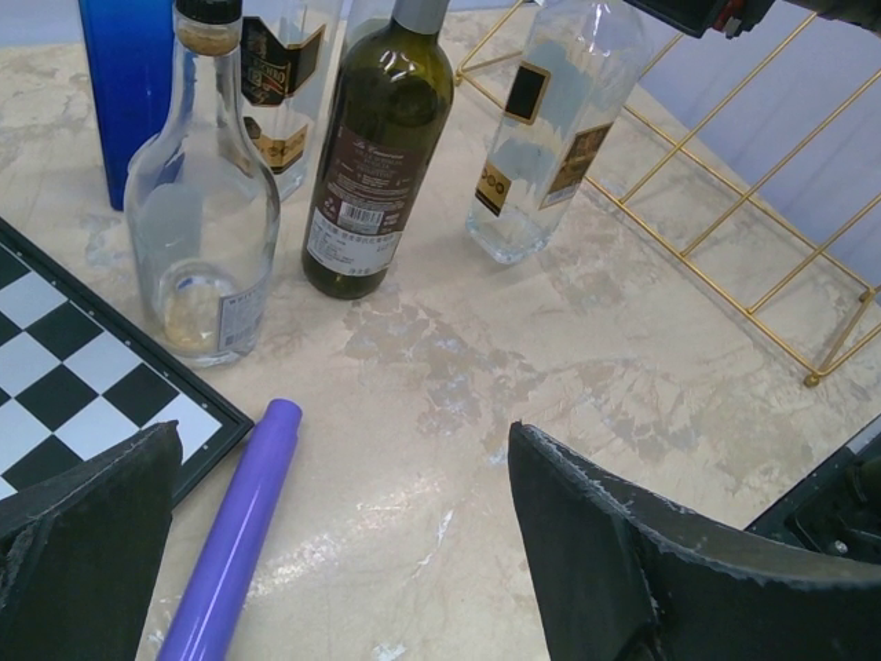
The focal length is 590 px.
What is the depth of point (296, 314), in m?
0.47
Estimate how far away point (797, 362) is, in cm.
58.6
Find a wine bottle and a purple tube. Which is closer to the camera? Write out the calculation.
Wine bottle: pixel (393, 86), depth ≈ 34.1 cm
Purple tube: pixel (201, 630), depth ≈ 30.8 cm
Compare the depths: 30.8 < 34.1
Answer: purple tube
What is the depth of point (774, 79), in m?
0.72
